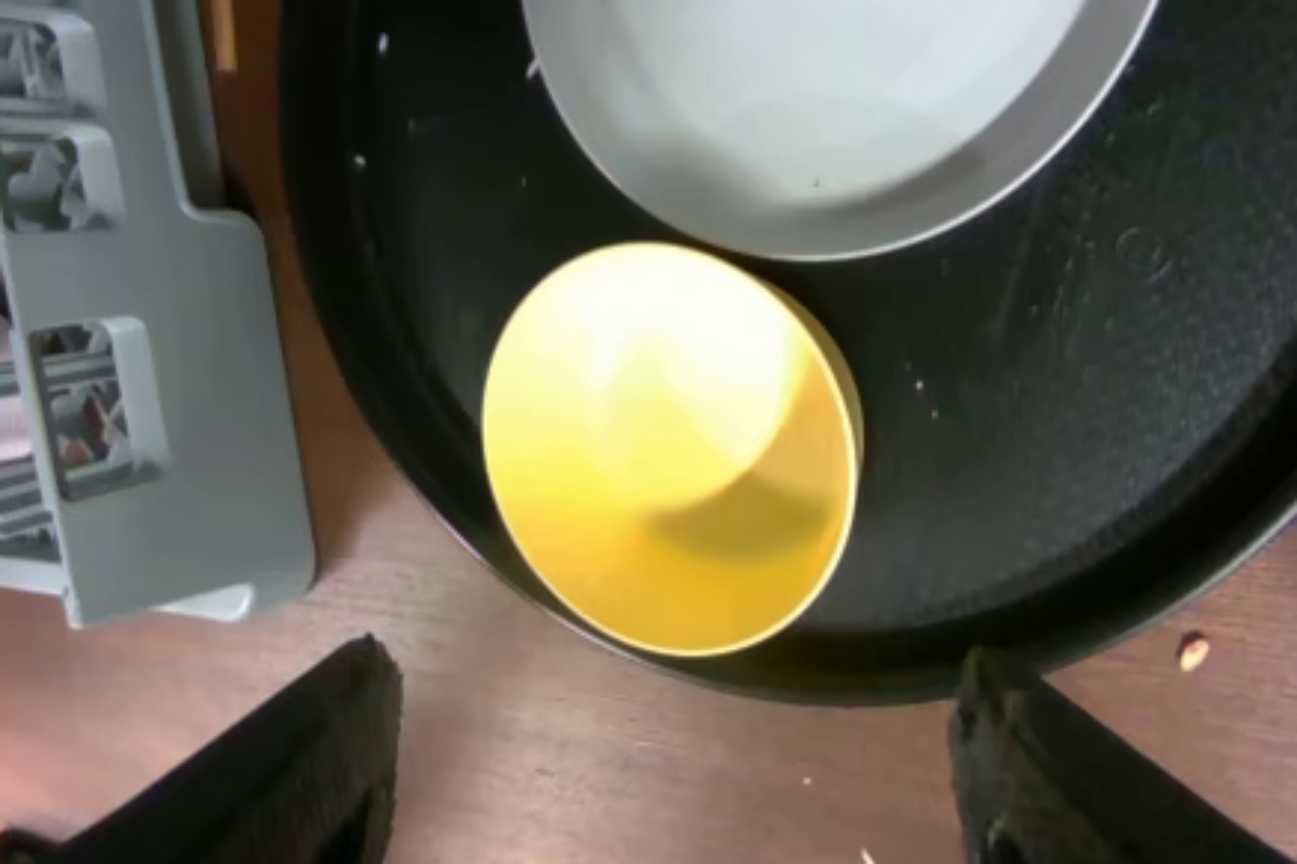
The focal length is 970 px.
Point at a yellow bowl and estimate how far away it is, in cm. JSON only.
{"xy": [672, 411], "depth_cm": 31.8}
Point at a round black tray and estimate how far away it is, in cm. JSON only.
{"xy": [1135, 351], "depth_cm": 25.4}
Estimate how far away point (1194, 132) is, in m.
0.240
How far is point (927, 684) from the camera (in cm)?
28.2
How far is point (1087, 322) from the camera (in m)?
0.259
